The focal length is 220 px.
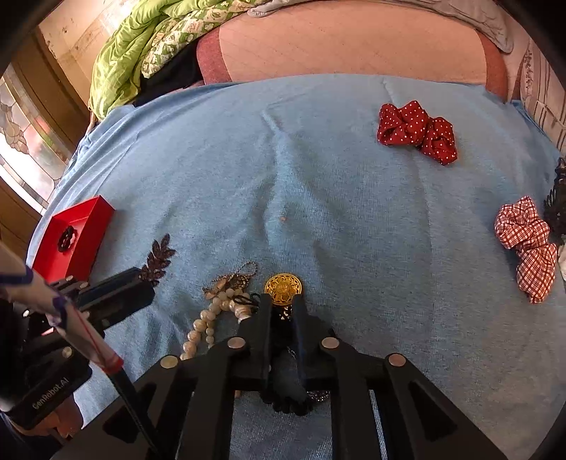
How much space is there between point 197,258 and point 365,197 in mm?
151

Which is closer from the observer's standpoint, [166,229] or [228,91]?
[166,229]

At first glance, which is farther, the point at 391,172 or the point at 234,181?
the point at 234,181

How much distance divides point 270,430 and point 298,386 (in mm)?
37

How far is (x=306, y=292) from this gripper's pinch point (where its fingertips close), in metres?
0.023

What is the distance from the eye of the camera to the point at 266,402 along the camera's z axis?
10.6cm

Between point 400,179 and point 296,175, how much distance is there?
0.098 metres

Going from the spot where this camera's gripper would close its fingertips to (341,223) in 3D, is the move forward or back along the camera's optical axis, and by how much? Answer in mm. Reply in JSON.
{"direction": "forward", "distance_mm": 33}

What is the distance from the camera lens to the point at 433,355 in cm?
10.0

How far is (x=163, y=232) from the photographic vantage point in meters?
0.201

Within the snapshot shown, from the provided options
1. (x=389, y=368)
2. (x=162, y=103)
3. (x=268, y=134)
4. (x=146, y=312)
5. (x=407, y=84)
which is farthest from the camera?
(x=162, y=103)

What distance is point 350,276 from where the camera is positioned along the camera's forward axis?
0.464ft

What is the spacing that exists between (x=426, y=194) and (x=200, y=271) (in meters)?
0.207

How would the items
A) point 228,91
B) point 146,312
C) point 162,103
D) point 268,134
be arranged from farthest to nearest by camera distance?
point 162,103 → point 228,91 → point 268,134 → point 146,312

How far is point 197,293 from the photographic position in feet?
0.526

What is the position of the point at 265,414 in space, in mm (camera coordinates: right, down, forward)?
(-9, 107, 106)

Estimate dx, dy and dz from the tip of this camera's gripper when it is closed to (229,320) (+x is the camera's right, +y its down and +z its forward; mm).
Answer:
(-36, 17, 14)

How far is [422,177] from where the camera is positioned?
165mm

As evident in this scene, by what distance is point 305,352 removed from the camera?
0.076m

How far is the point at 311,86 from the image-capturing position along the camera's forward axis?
11.62 inches

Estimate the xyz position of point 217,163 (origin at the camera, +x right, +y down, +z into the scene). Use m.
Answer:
(-0.072, -0.094, 0.234)

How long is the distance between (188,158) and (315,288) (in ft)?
0.771

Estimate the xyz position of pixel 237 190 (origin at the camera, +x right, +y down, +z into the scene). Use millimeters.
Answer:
(-41, -53, 204)

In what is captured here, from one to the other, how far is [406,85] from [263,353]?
44.1cm

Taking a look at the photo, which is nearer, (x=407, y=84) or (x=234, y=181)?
(x=234, y=181)

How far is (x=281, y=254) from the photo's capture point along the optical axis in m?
0.162

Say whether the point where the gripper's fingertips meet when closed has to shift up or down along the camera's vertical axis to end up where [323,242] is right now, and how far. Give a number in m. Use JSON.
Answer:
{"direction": "up", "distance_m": 0.038}
